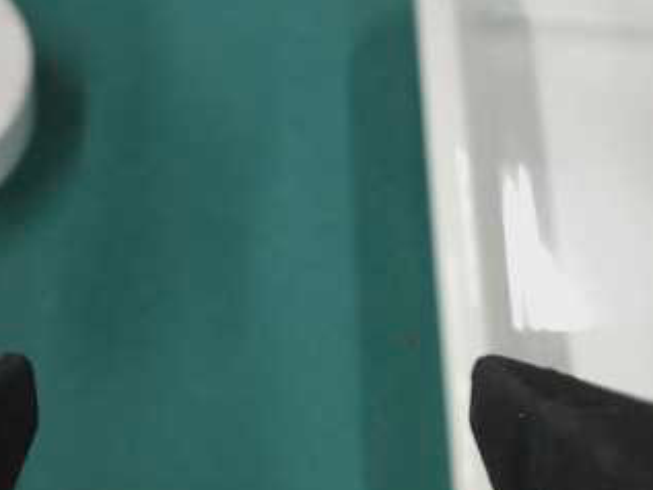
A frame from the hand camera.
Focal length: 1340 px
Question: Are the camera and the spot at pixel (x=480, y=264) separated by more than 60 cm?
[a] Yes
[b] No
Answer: [b]

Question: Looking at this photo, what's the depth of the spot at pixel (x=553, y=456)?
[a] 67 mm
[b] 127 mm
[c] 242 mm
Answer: [b]

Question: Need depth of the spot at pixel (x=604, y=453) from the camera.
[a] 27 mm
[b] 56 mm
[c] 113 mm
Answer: [c]

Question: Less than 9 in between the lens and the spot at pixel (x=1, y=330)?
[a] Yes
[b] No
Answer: [b]

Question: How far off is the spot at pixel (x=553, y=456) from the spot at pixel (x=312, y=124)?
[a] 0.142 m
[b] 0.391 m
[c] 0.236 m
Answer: [c]

